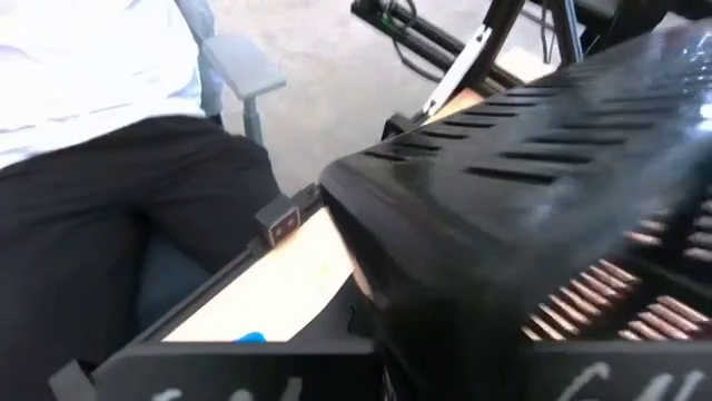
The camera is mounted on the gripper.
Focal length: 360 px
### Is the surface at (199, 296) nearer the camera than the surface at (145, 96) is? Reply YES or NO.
YES.

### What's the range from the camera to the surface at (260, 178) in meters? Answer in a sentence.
The distance from the camera to the surface at (260, 178) is 0.486 metres.

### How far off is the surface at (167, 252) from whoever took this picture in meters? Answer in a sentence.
In camera coordinates, the surface at (167, 252) has a depth of 0.420 metres.

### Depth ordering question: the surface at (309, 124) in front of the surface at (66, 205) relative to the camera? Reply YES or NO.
NO.

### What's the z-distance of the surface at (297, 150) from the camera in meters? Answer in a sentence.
The distance from the camera to the surface at (297, 150) comes out to 1.375 metres.

